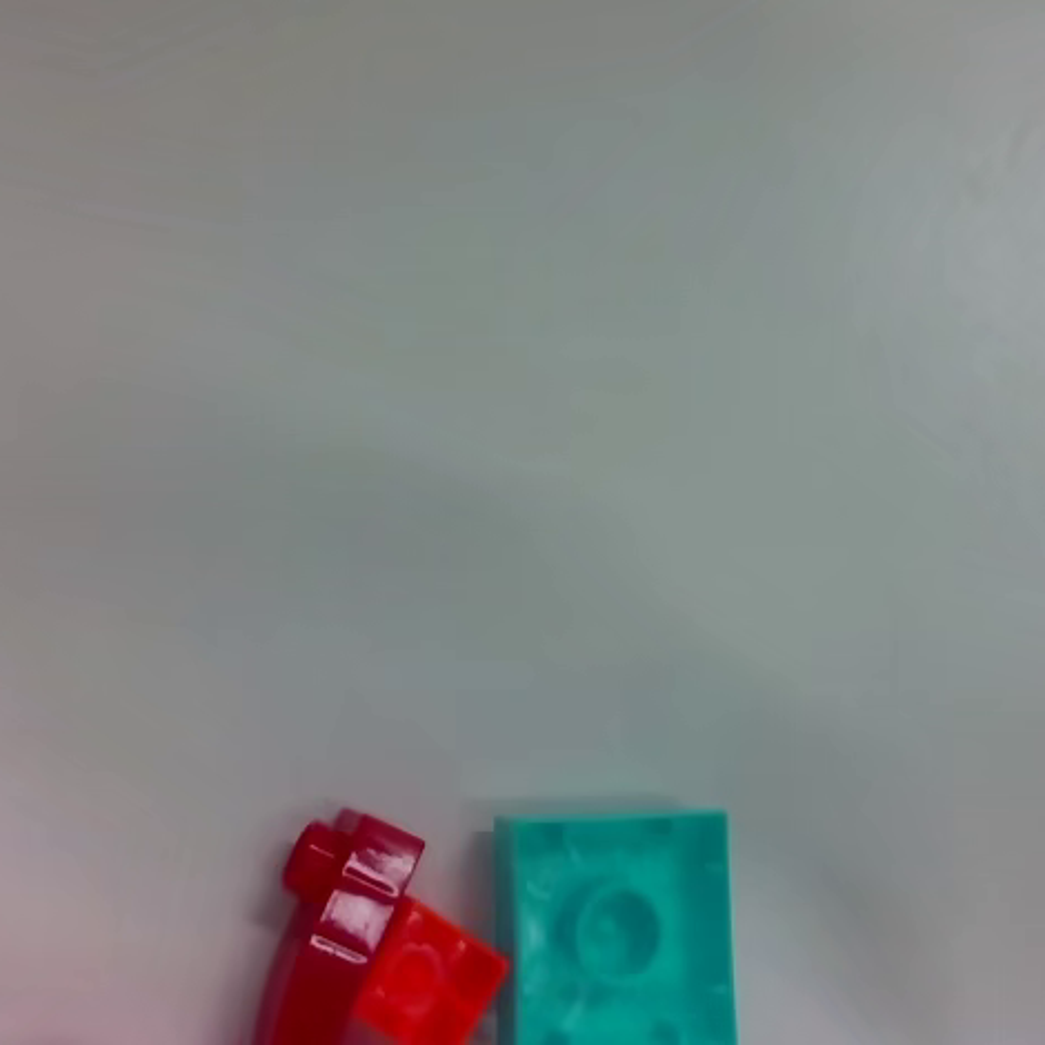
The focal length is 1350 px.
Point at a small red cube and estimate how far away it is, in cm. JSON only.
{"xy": [434, 977], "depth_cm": 17.6}
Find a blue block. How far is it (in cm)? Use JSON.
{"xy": [612, 901], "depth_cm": 18.5}
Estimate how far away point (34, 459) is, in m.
0.180
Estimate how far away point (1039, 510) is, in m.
0.227
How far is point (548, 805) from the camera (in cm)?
19.5
